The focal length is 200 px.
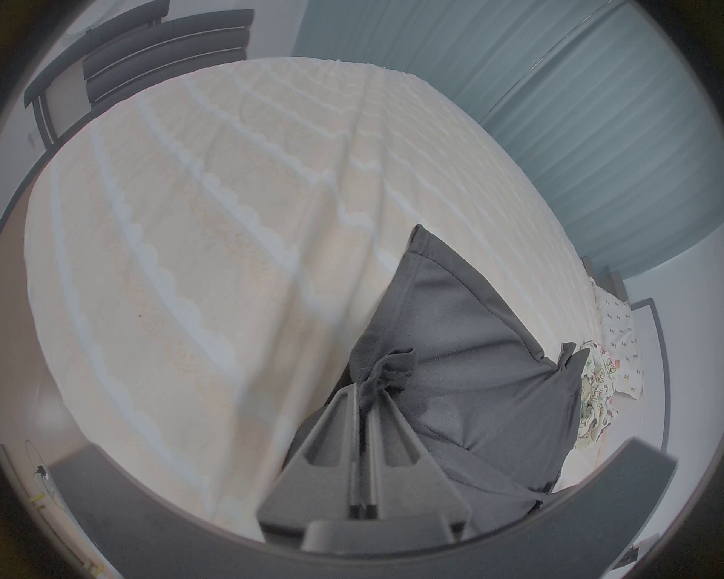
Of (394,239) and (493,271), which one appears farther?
(493,271)

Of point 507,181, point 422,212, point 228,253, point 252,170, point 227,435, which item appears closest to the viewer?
point 227,435

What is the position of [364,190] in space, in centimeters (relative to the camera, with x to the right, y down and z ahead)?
(0.4, -10.0, 18.6)

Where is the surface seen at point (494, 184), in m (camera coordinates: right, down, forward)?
(0.329, -0.257, 0.386)

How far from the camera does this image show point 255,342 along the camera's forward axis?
0.365 feet

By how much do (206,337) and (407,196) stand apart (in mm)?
235

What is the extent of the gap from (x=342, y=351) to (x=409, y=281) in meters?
0.07

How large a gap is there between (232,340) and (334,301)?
0.07m

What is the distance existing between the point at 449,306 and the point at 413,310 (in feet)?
0.13

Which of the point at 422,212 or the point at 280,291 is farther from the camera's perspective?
the point at 422,212

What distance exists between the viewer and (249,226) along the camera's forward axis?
0.13m

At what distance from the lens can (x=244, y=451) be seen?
0.09m

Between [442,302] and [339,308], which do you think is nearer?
[339,308]

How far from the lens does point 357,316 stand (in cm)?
14.4

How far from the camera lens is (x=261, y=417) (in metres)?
0.10

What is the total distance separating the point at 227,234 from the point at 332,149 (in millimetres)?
149

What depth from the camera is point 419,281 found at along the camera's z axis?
0.524 feet

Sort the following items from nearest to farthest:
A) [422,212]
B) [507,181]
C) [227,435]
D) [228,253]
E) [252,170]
[227,435] → [228,253] → [252,170] → [422,212] → [507,181]

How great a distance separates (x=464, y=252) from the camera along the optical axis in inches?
8.86

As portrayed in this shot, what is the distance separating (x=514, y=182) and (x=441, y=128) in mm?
348

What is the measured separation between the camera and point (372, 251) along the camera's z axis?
16.7 centimetres

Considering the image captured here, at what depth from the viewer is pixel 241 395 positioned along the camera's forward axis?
9.8 cm

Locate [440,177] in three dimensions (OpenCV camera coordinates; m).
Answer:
(0.127, -0.177, 0.271)
